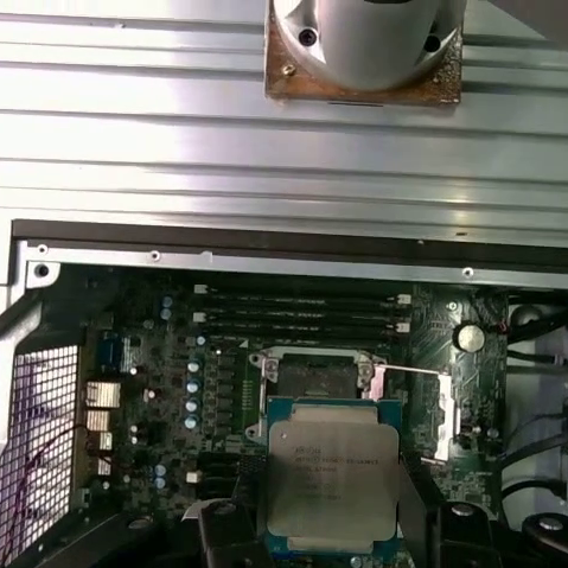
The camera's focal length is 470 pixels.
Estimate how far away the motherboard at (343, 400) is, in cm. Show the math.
Real size ≈ 30.1 cm
Edge pixels: (89, 391), (504, 406)
Size in pixels = √((504 - 89)² + (406 - 391)²) = 415 px
Depth = focal length · real size / size in pixels = 470 · 30.1 / 415 = 34.1 cm
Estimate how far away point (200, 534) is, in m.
0.099
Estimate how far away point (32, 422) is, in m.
0.256
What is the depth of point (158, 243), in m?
0.206
